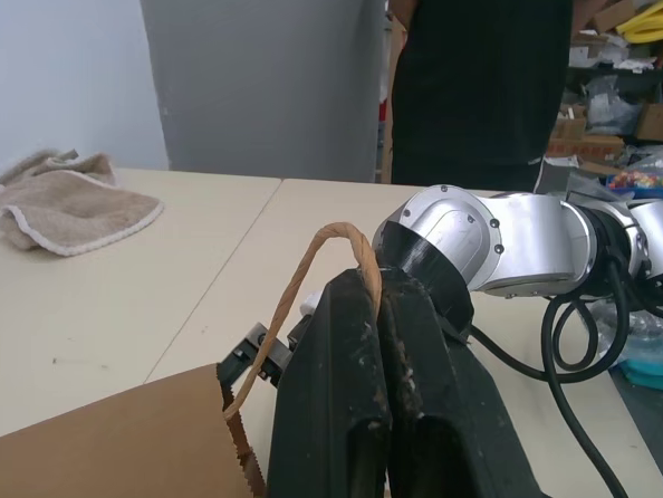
(1) How far from the camera would you say the point at x=632, y=223 is?
Solution: 10.2 inches
(2) Quick one: depth of the point at x=304, y=61?
Solution: 36.3 inches
(3) What's the straight distance from the point at x=55, y=278 over to the point at x=304, y=61?
Solution: 26.0 inches
(4) What is the direct line distance between the point at x=632, y=223 and the point at x=53, y=219?
Solution: 23.4 inches
(5) ok so the point at x=55, y=278 and the point at x=47, y=376, which one is further away from the camera in this shot
Solution: the point at x=55, y=278
(6) Say the depth of the point at x=171, y=363.
Solution: 14.7 inches
(7) Hey, which is nearer the camera, the point at x=426, y=10 or the point at x=53, y=219?
Solution: the point at x=53, y=219
(8) How far do you reckon the point at x=171, y=363 is from the point at x=47, y=376?
Solution: 3.9 inches
